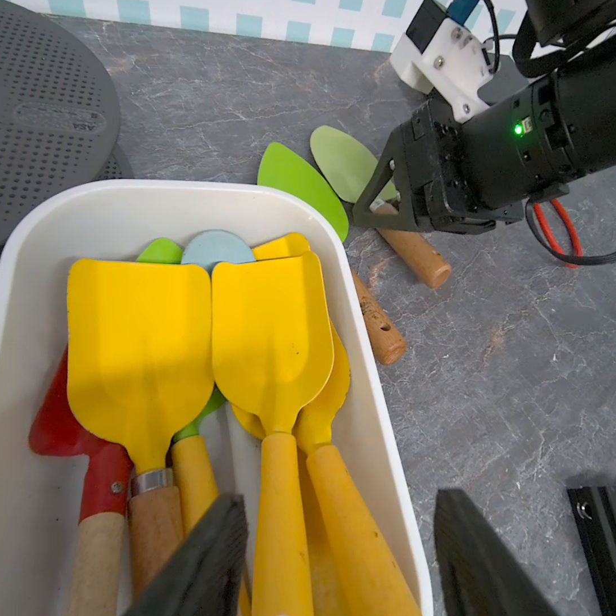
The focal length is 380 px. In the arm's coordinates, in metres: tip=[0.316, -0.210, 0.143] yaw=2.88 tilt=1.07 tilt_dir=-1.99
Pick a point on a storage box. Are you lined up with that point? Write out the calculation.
Storage box: pixel (10, 533)
Spot straight below the gripper: (283, 534)
Offset right in the picture ≈ -0.103 m
Offset up in the picture ≈ 0.000 m
Picture right, in the arm's axes = (cos(yaw), sin(yaw)) = (cos(2.88), sin(2.88)) = (-0.966, 0.259)
Picture up, in the arm's axes = (-sin(yaw), cos(yaw)) = (-0.259, -0.966)
Move = offset right · picture right + offset up · picture up = -0.103 · (-0.966, 0.259) + 0.000 · (-0.259, -0.966) = (0.099, -0.027) m
Target = tip + move = (0.316, -0.210) + (0.099, -0.027) = (0.415, -0.237) m
Length of the move = √(0.099² + (-0.027)²) = 0.103 m
Lined up (within 0.02 m)? 0.103 ≥ 0.02, so no
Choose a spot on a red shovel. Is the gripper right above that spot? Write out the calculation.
Red shovel: pixel (59, 436)
Spot straight below the gripper: (283, 534)
Offset right in the picture ≈ -0.101 m
Offset up in the picture ≈ 0.036 m
Picture right, in the arm's axes = (cos(yaw), sin(yaw)) = (cos(2.88), sin(2.88)) = (-0.966, 0.259)
Picture up, in the arm's axes = (-sin(yaw), cos(yaw)) = (-0.259, -0.966)
Move = offset right · picture right + offset up · picture up = -0.101 · (-0.966, 0.259) + 0.036 · (-0.259, -0.966) = (0.088, -0.061) m
Target = tip + move = (0.316, -0.210) + (0.088, -0.061) = (0.404, -0.271) m
Length of the move = √(0.088² + (-0.061)²) = 0.107 m
Lined up (within 0.02 m)? 0.107 ≥ 0.02, so no
